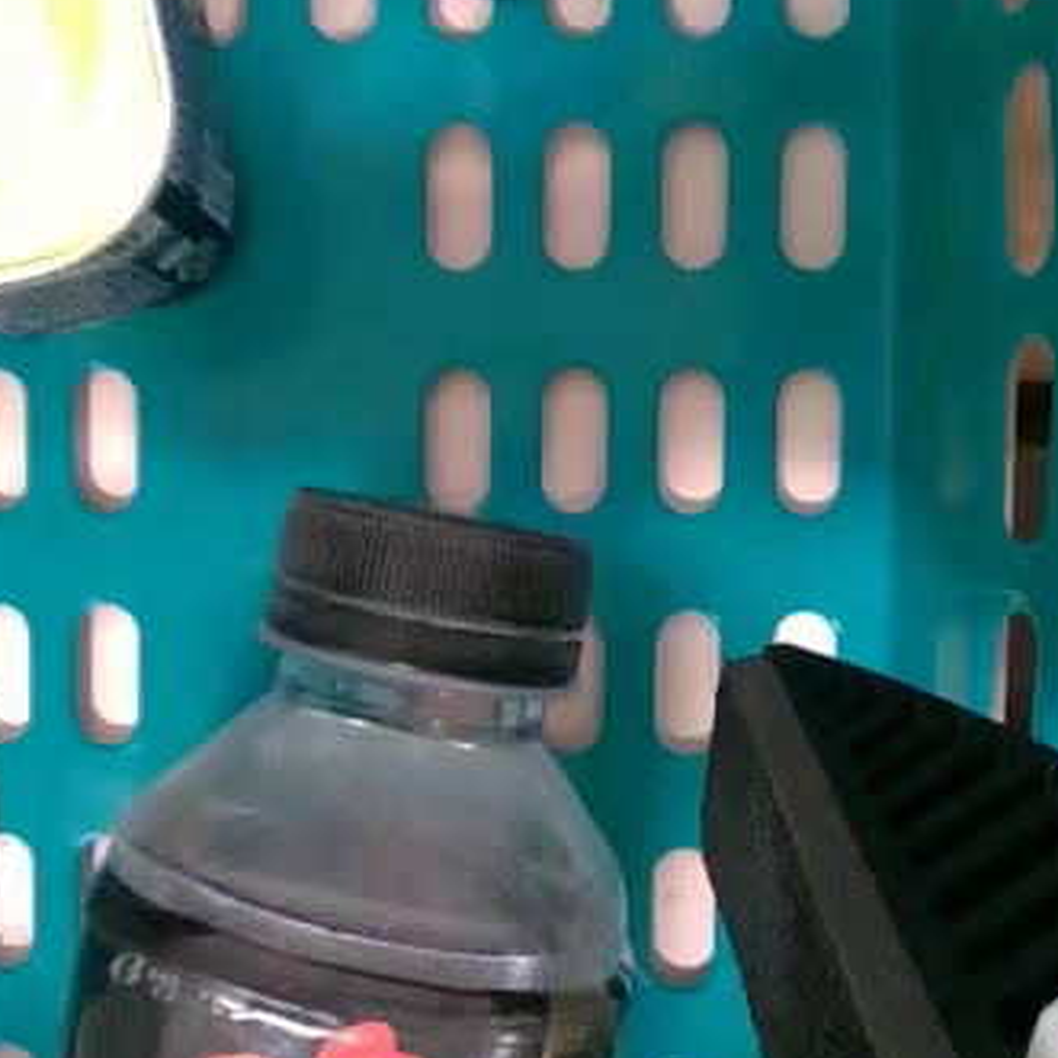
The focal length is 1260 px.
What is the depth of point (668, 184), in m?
0.19
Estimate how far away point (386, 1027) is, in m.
0.13
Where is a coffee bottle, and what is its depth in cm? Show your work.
Pixel: (376, 831)
Opposite edges: (86, 911), (628, 996)
Apparent size = √((628 − 86)² + (996 − 911)²) = 549 px
Real size ≈ 6.2 cm
Depth = focal length × real size ÷ apparent size = 1260 × 6.2 ÷ 549 = 14.2 cm
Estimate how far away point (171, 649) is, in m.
0.20
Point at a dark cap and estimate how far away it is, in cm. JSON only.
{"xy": [437, 575], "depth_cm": 14.2}
